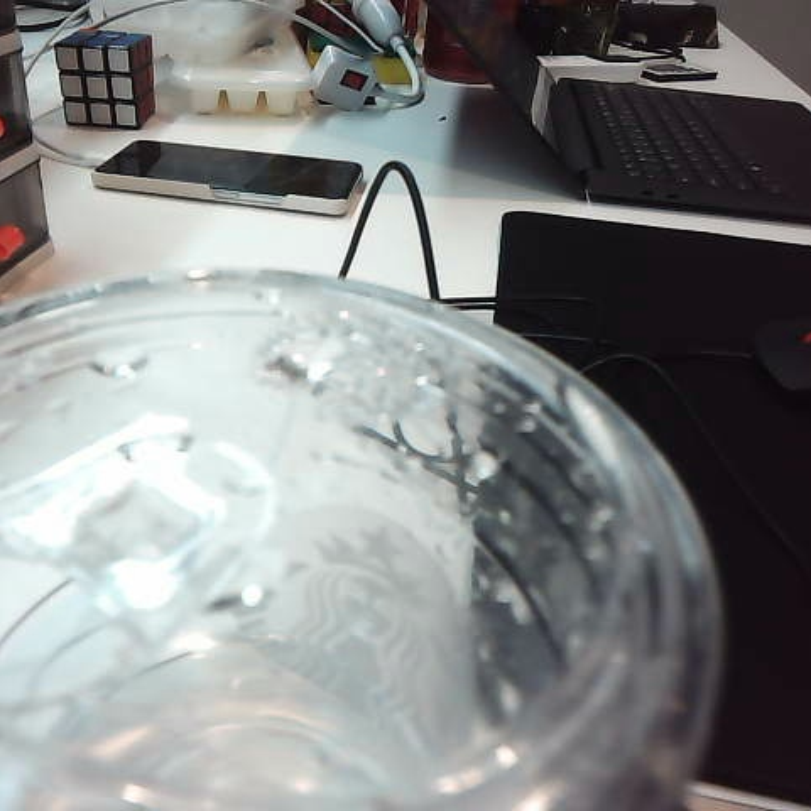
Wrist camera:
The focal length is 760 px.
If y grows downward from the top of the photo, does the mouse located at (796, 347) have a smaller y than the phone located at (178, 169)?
no

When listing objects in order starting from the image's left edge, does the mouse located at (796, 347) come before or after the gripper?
after

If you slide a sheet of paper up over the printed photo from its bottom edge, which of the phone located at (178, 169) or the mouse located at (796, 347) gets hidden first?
the mouse

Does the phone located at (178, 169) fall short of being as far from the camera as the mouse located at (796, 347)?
no

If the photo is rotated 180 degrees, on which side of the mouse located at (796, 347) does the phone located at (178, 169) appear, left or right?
right

